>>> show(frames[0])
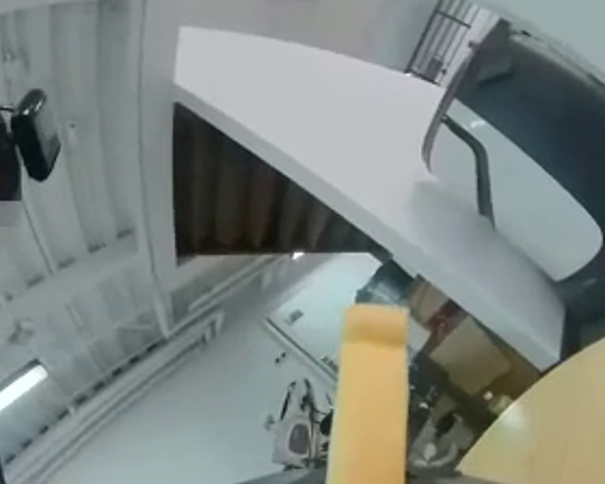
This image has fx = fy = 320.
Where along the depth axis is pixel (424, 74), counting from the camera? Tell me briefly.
Somewhere near 554 centimeters.

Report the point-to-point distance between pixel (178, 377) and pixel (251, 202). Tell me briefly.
~191 centimeters

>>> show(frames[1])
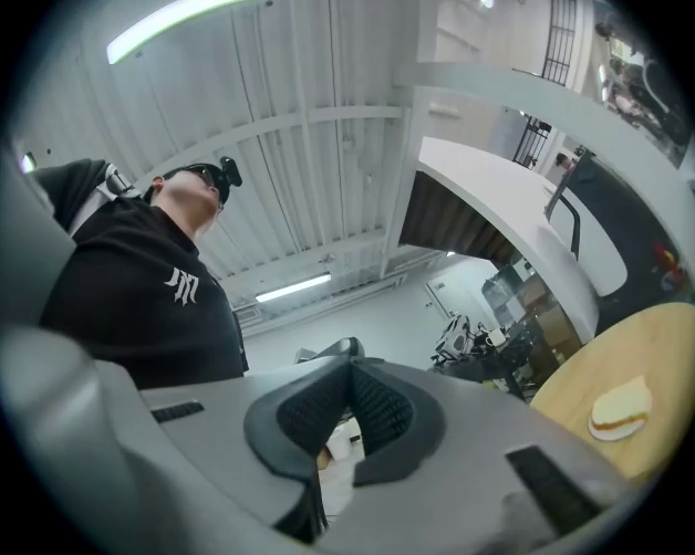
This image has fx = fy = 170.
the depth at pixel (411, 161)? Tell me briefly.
140 centimeters, roughly.

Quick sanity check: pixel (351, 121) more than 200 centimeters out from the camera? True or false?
false

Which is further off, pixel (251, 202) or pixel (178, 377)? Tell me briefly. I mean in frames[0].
That would be pixel (178, 377).

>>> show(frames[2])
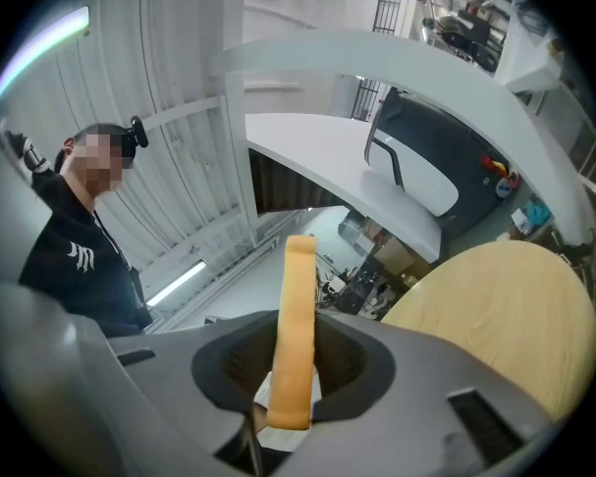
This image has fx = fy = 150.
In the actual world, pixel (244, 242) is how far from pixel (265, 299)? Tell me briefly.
About 127 centimeters apart.

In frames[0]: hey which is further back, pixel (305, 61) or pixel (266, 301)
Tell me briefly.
Pixel (266, 301) is further.

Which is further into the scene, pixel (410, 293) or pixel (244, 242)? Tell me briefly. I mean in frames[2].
Pixel (244, 242) is further.

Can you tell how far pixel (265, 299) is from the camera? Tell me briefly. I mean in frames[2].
Its depth is about 292 centimeters.

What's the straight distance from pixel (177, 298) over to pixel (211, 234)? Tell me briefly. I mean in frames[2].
~172 centimeters

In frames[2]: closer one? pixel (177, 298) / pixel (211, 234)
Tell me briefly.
That would be pixel (211, 234).

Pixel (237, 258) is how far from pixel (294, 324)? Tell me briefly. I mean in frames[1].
Best guess: 181 centimeters.

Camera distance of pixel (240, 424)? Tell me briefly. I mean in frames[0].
About 280 centimeters from the camera.

